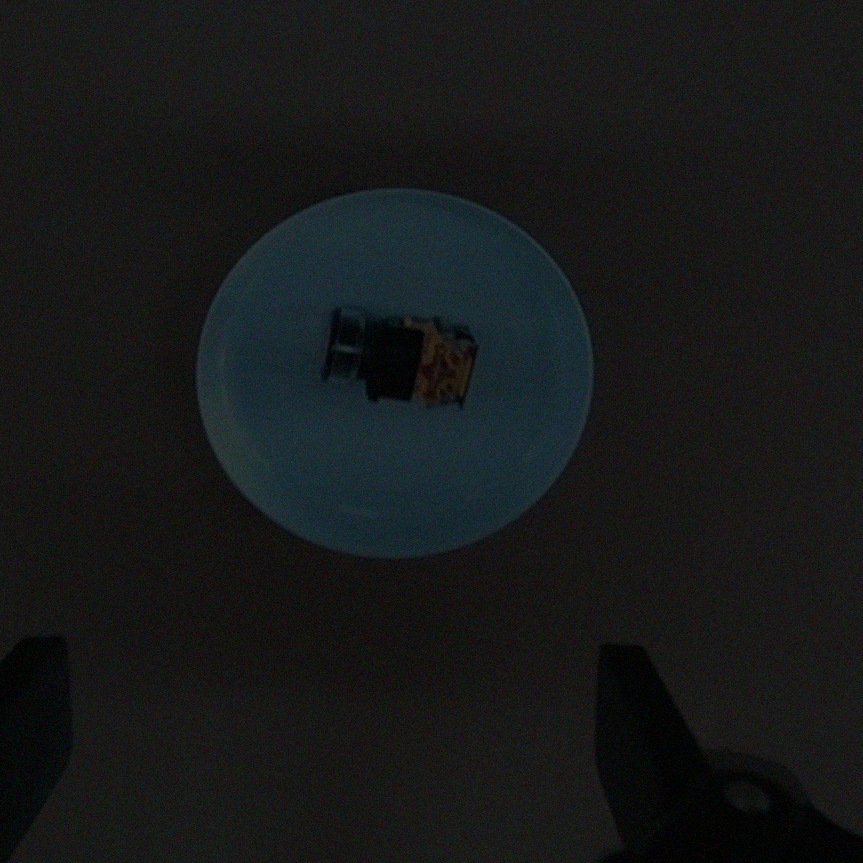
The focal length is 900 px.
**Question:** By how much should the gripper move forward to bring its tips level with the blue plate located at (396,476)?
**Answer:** Approximately 286 millimeters.

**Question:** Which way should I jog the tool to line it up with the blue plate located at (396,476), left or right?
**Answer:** Right.

